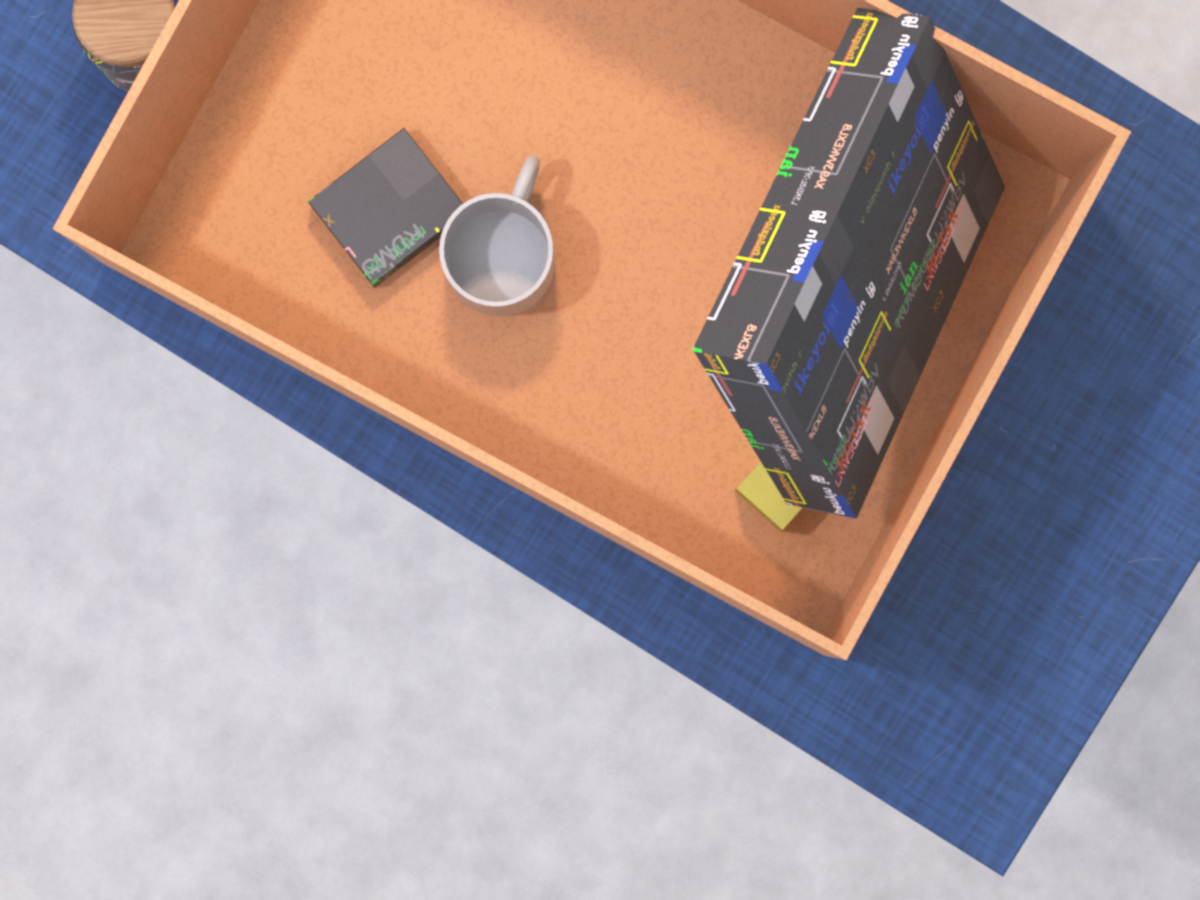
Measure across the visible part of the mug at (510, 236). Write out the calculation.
Actual span ≈ 8.1 cm
Edges: (440, 247), (549, 231)
Apparent span = sqrt((549 - 440)^2 + (247 - 231)^2) = 110 px
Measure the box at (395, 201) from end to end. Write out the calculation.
Actual span ≈ 8.8 cm
Edges: (341, 244), (437, 170)
Apparent span = sqrt((437 - 341)^2 + (244 - 170)^2) = 121 px
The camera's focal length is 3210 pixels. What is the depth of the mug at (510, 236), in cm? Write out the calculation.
Depth = focal length * actual span / apparent span = 3210 * 8.1 / 110 = 236.4 cm
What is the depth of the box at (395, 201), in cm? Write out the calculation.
Depth = focal length * actual span / apparent span = 3210 * 8.8 / 121 = 233.5 cm
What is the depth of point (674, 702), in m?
3.188
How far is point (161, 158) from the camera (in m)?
2.318
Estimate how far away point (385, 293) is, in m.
2.351
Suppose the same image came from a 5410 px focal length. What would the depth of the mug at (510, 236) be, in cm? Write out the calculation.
Depth = focal length * actual span / apparent span = 5410 * 8.1 / 110 = 398.4 cm
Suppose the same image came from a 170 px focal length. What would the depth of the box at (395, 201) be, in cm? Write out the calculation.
Depth = focal length * actual span / apparent span = 170 * 8.8 / 121 = 12.4 cm
